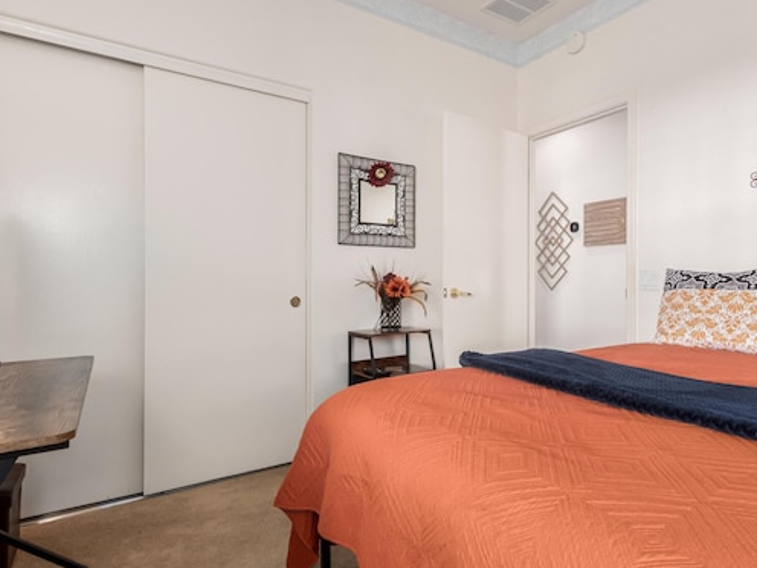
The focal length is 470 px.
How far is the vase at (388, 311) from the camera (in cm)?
296.7
